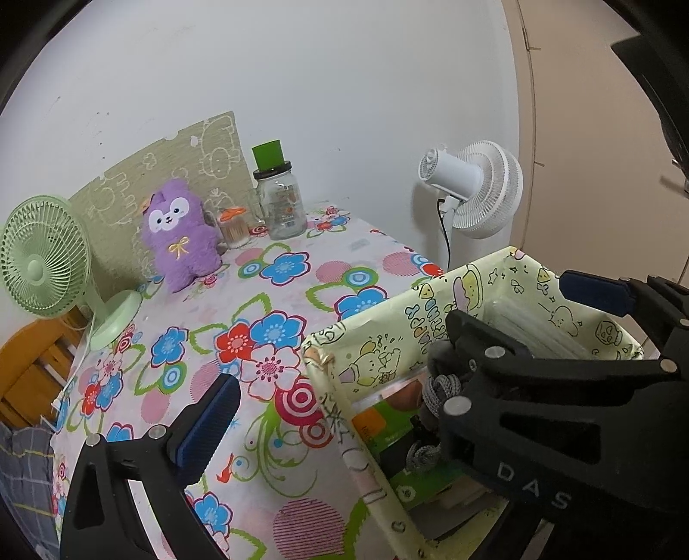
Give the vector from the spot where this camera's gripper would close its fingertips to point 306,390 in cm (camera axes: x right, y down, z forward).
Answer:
(-3.8, 5.0, 10.8)

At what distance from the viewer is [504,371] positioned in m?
0.063

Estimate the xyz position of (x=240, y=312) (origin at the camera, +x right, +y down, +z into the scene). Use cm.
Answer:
(-14.7, 1.6, 34.4)

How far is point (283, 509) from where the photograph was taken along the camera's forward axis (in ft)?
0.508

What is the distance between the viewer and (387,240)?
424 mm

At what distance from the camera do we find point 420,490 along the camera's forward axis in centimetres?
11.7

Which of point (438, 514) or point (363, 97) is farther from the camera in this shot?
point (363, 97)

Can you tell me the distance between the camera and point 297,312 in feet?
1.065

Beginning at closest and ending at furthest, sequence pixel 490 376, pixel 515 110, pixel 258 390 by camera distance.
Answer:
pixel 490 376
pixel 258 390
pixel 515 110

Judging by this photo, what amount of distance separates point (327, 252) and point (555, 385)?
0.395 m

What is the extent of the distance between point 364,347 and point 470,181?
60.3 centimetres

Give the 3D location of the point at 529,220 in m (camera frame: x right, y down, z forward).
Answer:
(0.803, -0.356, 0.928)

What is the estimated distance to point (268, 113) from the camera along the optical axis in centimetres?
45.0

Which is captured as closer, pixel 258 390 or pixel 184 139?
pixel 258 390

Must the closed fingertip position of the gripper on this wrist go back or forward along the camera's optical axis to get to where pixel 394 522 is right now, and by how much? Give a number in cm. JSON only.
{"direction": "back", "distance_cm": 5.7}

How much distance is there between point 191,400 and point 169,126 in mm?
519

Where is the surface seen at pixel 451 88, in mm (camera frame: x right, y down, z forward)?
(329, -667, 585)

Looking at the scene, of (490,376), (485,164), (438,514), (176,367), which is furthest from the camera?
(485,164)

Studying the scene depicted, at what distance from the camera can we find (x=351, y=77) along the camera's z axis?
472mm

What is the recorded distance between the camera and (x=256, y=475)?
0.584 feet

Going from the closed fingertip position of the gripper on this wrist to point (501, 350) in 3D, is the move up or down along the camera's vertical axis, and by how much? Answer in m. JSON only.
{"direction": "up", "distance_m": 0.019}

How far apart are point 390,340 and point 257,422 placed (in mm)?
147

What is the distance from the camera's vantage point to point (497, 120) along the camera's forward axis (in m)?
0.716

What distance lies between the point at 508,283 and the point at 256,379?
10.35 inches

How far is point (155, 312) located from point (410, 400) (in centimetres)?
45.3

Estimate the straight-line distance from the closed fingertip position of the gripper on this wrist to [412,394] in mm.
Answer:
55

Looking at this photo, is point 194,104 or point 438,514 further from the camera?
point 194,104
